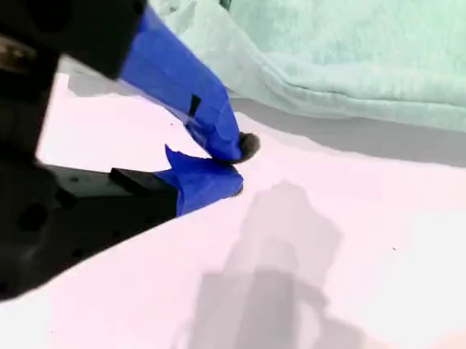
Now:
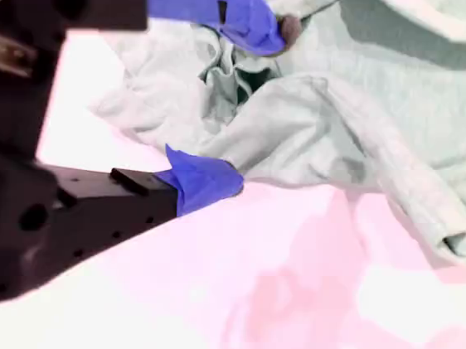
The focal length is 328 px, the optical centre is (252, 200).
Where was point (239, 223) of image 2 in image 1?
[230, 208]
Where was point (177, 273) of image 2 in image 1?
[143, 282]
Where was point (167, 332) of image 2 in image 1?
out of view
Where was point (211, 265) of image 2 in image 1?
[187, 269]
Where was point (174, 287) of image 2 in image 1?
[135, 302]
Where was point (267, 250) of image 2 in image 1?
[264, 242]
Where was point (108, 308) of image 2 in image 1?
[48, 336]
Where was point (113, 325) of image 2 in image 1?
out of view
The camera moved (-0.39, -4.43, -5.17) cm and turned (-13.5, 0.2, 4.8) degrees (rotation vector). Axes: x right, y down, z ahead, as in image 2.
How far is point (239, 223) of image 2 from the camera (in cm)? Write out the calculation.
In image 1: (230, 208)
Lens distortion: small
Without the rotation = (230, 208) rotated by (13.5, -0.2, -4.8) degrees = (226, 132)
Disparity in y = 132 - 223 = -91 px
Pixels from centre = 132 - 200 = -68 px
Depth = (focal length * move down - pixels from centre * move ahead) / disparity = (328 * (-4.43) - (-68) * (-5.17)) / (-91) = (-1453.04 - 351.56) / (-91) = -1804.6 / (-91) = 19.8 cm
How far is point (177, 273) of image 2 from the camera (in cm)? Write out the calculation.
In image 1: (143, 282)
Lens distortion: small
Without the rotation = (143, 282) rotated by (13.5, -0.2, -4.8) degrees = (149, 212)
Disparity in y = 212 - 273 = -61 px
Pixels from centre = 212 - 200 = 12 px
Depth = (focal length * move down - pixels from centre * move ahead) / disparity = (328 * (-4.43) - 12 * (-5.17)) / (-61) = (-1453.04 - (-62.04)) / (-61) = -1391 / (-61) = 22.8 cm
